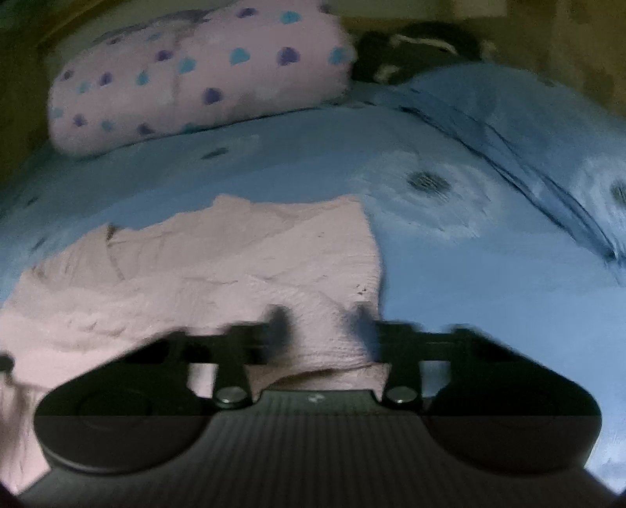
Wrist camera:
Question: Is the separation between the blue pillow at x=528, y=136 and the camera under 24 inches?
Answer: yes

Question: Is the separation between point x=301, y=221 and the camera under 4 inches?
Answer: no

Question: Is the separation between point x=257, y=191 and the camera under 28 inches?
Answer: yes

